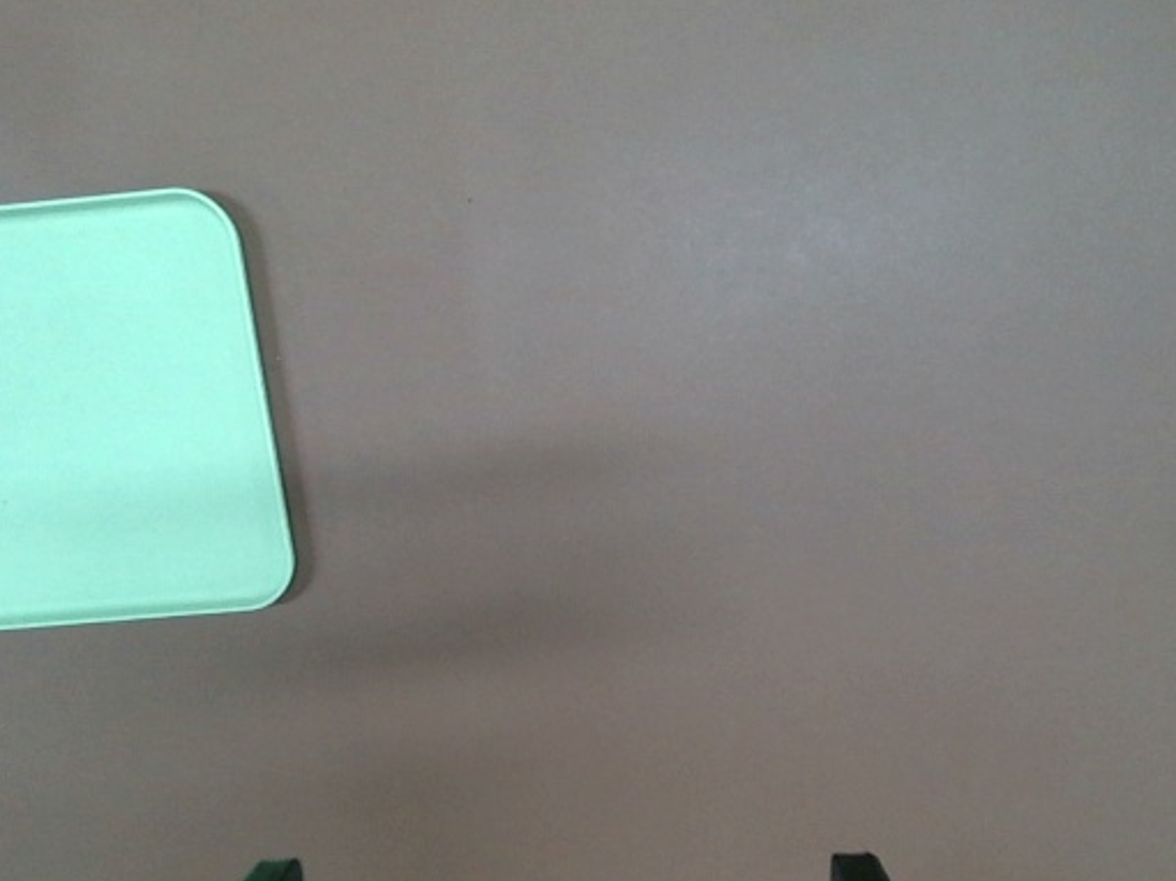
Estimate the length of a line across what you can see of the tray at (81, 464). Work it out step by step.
True span ≈ 26.9 cm
Edges: (58, 202), (91, 621)
Span in pixels = √((91 - 58)² + (621 - 202)²) = 420 px
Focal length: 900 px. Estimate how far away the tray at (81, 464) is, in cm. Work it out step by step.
Distance from the camera = focal length × true span / span in pixels = 900 × 26.9 / 420 = 57.6 cm
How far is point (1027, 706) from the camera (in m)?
0.604
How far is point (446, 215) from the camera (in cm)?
54.1
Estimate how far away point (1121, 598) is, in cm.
58.5
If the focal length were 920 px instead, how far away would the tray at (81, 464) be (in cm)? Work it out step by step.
Distance from the camera = focal length × true span / span in pixels = 920 × 26.9 / 420 = 58.9 cm
